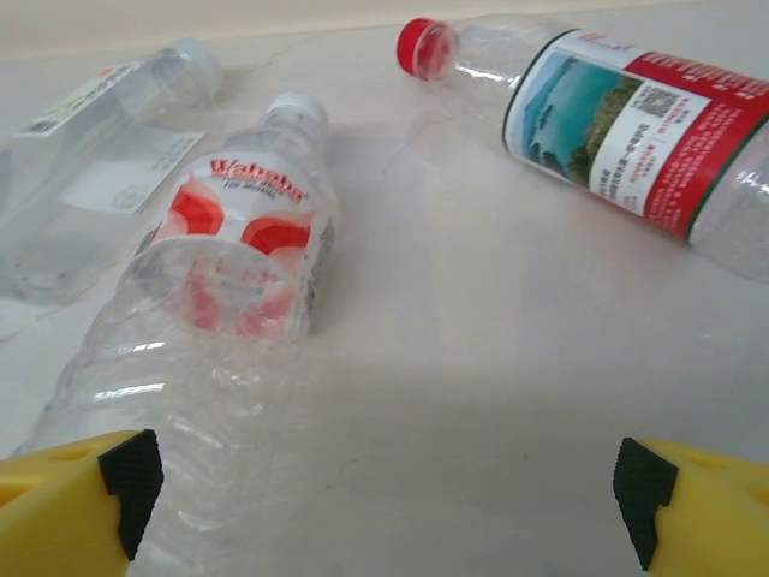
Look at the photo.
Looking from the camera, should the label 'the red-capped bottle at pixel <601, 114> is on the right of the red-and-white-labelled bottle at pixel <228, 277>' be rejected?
No
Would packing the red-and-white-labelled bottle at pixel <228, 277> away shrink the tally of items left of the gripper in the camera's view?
Yes
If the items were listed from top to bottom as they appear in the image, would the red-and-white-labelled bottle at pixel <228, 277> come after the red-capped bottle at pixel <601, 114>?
Yes
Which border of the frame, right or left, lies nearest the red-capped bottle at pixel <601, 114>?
Right
